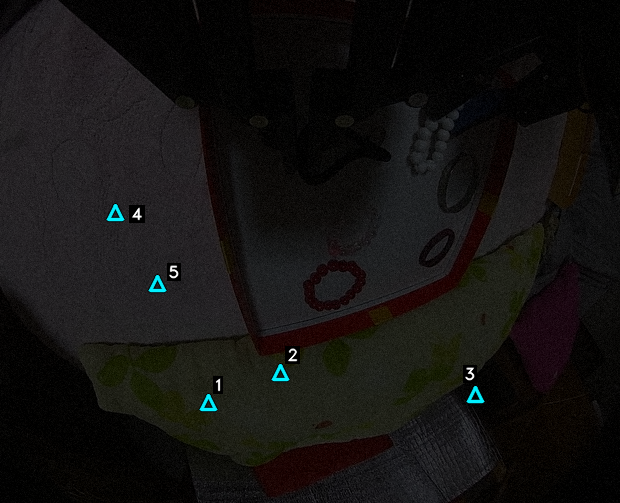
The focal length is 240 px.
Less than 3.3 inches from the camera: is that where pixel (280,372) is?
No.
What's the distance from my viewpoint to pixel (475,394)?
23.0 inches.
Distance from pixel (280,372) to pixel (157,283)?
5.5 inches.
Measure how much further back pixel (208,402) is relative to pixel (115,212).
1.8 inches.
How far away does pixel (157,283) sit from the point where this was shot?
6.6 inches.
